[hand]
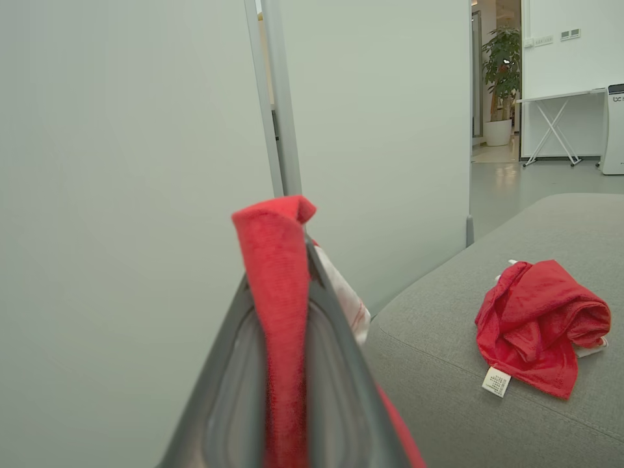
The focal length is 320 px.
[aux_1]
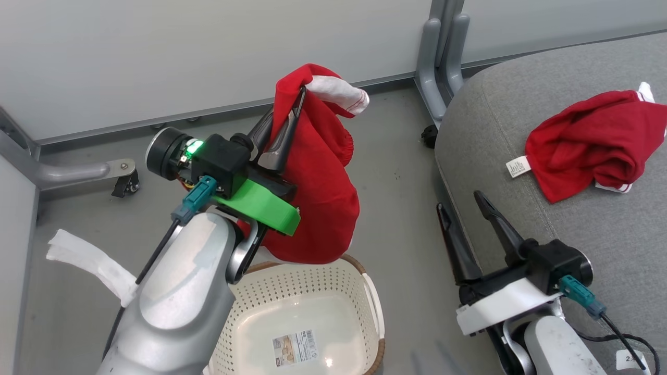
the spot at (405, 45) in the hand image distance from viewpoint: 91.6cm
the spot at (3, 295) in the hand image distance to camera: 38.8cm
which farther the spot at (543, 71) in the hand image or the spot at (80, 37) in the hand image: The spot at (543, 71) in the hand image
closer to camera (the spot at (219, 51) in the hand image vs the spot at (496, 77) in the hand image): The spot at (219, 51) in the hand image
